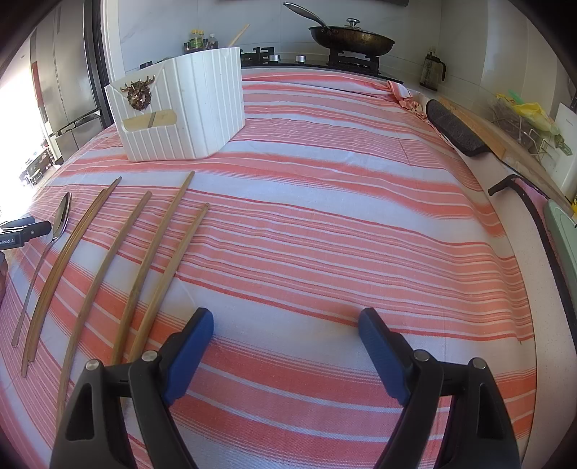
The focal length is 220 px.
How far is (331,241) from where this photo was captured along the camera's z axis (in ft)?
0.490

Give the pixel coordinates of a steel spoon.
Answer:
(60,219)

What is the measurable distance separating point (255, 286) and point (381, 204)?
0.403 ft

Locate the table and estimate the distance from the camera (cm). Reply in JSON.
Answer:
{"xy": [360, 201], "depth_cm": 17.4}

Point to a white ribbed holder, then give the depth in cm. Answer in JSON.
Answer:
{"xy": [179, 108], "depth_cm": 17.4}

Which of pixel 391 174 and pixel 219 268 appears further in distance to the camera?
pixel 391 174

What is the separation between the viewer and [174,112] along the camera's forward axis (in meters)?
0.178

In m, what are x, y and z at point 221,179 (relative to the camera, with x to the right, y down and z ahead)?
(-0.060, -0.065, 0.195)

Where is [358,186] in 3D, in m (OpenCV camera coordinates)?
(0.067, -0.057, 0.187)

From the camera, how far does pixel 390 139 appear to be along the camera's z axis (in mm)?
256

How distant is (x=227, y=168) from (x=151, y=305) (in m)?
0.149

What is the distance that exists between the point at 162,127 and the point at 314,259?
0.219m

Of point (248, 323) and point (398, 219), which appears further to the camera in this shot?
point (398, 219)

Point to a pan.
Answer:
(352, 37)

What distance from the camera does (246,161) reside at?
215 millimetres

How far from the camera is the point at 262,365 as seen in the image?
10.1cm

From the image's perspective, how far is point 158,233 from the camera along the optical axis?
0.497 feet

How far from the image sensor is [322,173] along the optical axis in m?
0.199

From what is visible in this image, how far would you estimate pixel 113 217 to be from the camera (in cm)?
17.0

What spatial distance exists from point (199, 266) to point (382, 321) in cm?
11.4

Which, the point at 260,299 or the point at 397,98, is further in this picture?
the point at 397,98
